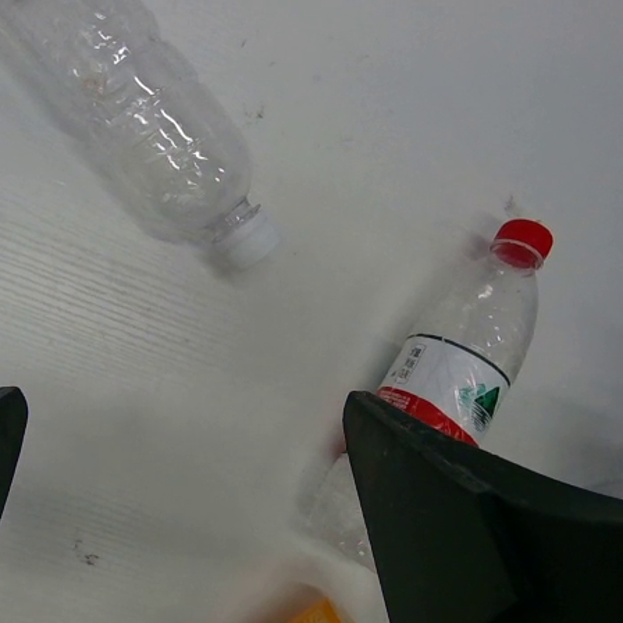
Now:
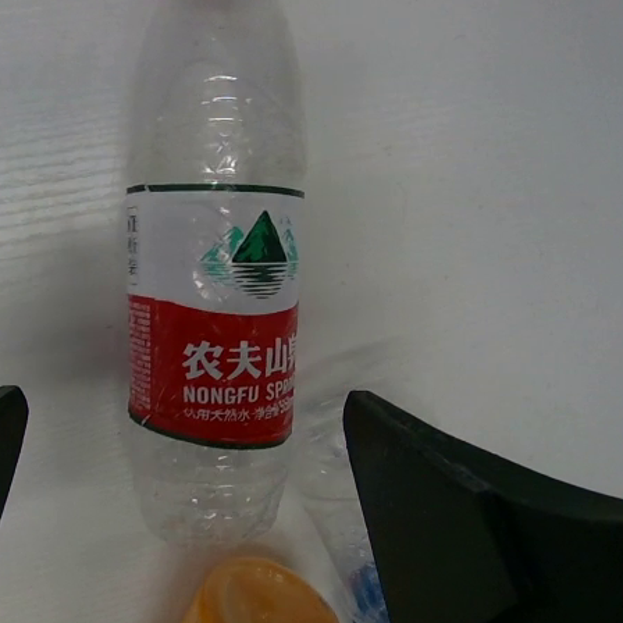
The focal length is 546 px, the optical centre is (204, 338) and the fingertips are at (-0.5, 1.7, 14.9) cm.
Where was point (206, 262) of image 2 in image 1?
[462, 393]
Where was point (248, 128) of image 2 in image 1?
[503, 339]
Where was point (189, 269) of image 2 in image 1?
[450, 391]
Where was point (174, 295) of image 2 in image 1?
[433, 400]
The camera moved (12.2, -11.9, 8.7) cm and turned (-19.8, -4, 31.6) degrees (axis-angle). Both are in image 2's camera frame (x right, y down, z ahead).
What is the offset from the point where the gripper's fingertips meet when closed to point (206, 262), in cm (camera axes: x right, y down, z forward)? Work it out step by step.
Match in image 1: (462, 393)
Lens distortion: small
With the camera's turn undone = (462, 393) rotated by (19.8, 4, -31.6) degrees = (465, 35)
Parallax in x = 465 - 206 = 259 px
Pixels from centre = 465 - 204 = 261 px
Depth = (focal length × move right - pixels from centre × move ahead) / parallax = (546 × 12.2 - 261 × 8.7) / 259 = (6661.2 - 2270.7) / 259 = 4390.5 / 259 = 17.0 cm
Right of the camera = (x - centre x) × depth / focal length = (206 - 204) × 17.0 / 546 = 0.1 cm
Down from the camera = (y - centre y) × depth / focal length = (262 - 338) × 17.0 / 546 = -2.4 cm
From the fingertips = (right, down, depth) - fingertips = (0.1, -2.4, 17.0) - (-0.5, 1.7, 14.9) = (0.6, -4.1, 2.1) cm
Would closing now pinch that exact spot? no
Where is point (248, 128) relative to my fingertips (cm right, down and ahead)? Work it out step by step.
Match in image 1: (503, 339)
Lens distortion: small
With the camera's turn undone = (503, 339) rotated by (19.8, 4, -31.6) degrees = (485, -54)
Parallax in x = 485 - 248 = 237 px
Pixels from centre = 485 - 204 = 281 px
Depth = (focal length × move right - pixels from centre × move ahead) / parallax = (546 × 12.2 - 281 × 8.7) / 237 = (6661.2 - 2444.7) / 237 = 4216.5 / 237 = 17.8 cm
Right of the camera = (x - centre x) × depth / focal length = (248 - 204) × 17.8 / 546 = 1.4 cm
Down from the camera = (y - centre y) × depth / focal length = (128 - 338) × 17.8 / 546 = -6.8 cm
From the fingertips = (right, down, depth) - fingertips = (1.4, -6.8, 17.8) - (-0.5, 1.7, 14.9) = (1.9, -8.5, 2.9) cm
Would closing now pinch that exact spot? no
